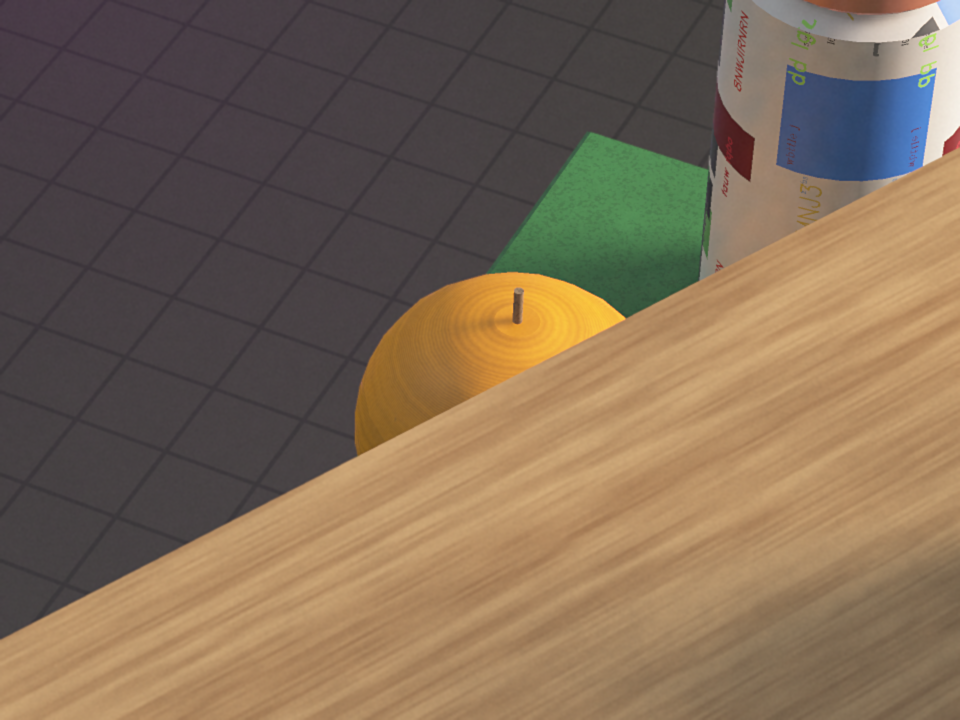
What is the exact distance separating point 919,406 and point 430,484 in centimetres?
8.5

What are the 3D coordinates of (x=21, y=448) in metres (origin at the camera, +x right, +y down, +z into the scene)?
(-0.235, 0.045, 1.963)

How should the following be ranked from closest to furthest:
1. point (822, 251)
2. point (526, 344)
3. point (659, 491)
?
point (659, 491)
point (822, 251)
point (526, 344)

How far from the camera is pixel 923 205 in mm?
687

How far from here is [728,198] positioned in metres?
1.016

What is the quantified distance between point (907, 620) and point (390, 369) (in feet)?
1.192

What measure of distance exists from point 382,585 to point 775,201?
405 millimetres

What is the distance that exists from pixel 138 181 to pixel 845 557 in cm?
152.2

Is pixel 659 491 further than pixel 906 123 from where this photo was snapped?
No

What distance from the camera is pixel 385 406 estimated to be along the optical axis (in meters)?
0.960

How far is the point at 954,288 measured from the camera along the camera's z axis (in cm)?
67.1

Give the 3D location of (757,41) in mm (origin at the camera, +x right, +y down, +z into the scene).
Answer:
(70, -81, 974)

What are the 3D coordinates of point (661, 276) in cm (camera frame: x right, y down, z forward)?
(5.1, -2.4, 108.2)

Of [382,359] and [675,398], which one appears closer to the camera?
[675,398]

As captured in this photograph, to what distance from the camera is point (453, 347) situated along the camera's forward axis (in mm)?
953

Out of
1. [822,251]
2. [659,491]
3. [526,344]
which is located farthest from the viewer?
[526,344]

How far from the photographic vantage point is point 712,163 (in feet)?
3.358

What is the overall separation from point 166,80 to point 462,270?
230 mm

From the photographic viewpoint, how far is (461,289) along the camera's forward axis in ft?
3.190

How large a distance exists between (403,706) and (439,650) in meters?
0.013

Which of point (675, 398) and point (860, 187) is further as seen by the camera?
point (860, 187)

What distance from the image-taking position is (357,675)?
1.970 feet

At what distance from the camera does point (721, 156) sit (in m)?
1.013
